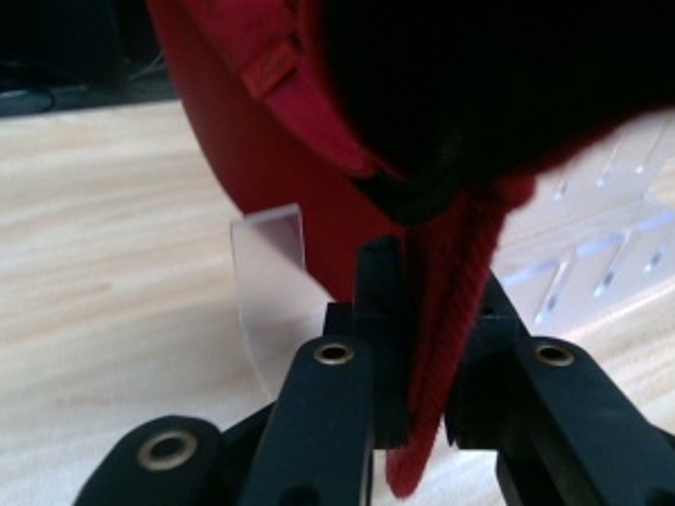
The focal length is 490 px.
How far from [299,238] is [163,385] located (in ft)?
0.28

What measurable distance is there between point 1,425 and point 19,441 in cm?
1.1

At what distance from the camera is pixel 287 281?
0.692 ft

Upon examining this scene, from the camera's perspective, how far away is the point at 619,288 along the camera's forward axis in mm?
233

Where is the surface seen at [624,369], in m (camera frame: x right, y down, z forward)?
(0.137, 0.056, 0.223)

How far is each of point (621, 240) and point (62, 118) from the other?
1.155 feet

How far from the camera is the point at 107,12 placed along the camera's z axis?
47.71 inches

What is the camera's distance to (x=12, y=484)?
174 mm

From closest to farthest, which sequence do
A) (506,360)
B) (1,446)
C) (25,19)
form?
(506,360)
(1,446)
(25,19)

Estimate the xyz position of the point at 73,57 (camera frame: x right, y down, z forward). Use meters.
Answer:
(-0.721, -0.536, 1.373)

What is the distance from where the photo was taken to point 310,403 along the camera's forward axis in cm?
6.2

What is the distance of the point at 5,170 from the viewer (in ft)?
0.98

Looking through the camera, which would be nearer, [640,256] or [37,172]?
[640,256]

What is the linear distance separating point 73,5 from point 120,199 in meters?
1.23

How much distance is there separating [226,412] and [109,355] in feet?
0.19

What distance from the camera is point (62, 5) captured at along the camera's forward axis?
1.25m

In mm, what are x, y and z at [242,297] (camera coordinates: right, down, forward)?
(-40, 19, 212)

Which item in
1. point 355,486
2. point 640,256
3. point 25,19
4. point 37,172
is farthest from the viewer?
point 25,19

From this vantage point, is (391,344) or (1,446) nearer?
(391,344)

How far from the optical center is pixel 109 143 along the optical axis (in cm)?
32.7

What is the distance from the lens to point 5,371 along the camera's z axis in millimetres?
205

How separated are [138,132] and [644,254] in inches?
12.38
